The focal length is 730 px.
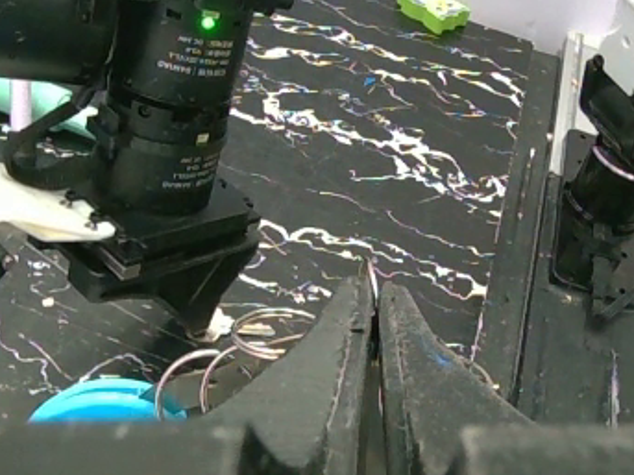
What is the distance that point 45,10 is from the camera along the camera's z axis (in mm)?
271

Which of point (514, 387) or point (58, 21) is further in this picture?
point (514, 387)

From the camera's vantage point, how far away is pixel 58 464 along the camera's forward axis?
0.034 m

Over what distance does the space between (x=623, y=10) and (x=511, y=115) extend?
0.758 ft

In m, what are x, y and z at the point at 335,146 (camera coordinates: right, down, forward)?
(0.016, -0.074, 0.591)

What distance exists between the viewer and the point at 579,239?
54.5cm

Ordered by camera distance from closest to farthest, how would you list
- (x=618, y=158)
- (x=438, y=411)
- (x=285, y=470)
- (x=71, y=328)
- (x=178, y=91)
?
(x=285, y=470) → (x=438, y=411) → (x=178, y=91) → (x=71, y=328) → (x=618, y=158)

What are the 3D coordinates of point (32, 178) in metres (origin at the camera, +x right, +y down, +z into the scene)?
(-0.122, -0.026, 0.323)

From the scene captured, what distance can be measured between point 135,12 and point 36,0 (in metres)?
0.036

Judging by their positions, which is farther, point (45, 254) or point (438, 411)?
point (45, 254)

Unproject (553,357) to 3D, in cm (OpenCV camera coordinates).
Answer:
(16.1, 8.2, 48.2)

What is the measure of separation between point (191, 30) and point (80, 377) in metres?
0.223

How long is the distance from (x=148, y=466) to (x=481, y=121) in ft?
2.126

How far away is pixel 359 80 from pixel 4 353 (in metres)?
0.382

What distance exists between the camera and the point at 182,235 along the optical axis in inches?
13.52

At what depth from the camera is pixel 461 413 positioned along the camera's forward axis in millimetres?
79

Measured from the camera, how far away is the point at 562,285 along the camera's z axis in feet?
1.730

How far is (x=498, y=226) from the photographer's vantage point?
55.8cm

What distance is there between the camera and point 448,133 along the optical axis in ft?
2.063

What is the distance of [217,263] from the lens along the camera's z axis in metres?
0.384

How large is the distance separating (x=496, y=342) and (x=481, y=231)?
0.328ft

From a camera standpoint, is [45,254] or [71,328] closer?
[71,328]

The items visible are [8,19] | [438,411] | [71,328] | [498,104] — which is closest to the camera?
[438,411]
